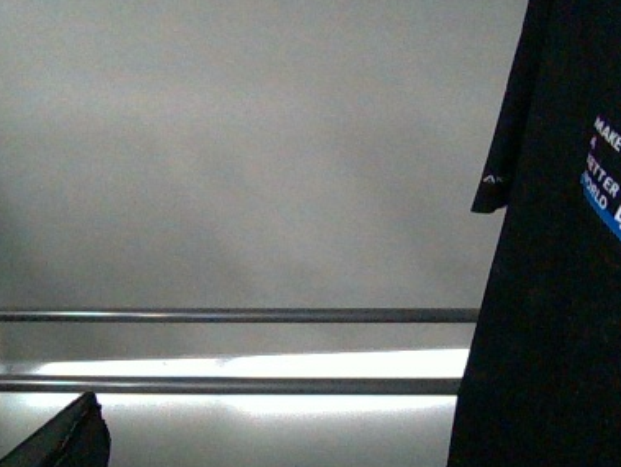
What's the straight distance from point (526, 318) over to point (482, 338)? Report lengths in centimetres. 6.9 cm
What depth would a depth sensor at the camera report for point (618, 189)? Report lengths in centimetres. 58.6 cm
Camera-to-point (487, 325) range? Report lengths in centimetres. 77.0 cm
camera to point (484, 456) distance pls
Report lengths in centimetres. 83.3 cm
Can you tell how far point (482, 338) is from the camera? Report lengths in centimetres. 78.1 cm
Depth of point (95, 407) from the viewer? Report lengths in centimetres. 10.2 cm
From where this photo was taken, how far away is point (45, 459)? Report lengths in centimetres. 8.3 cm
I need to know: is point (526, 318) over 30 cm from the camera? yes
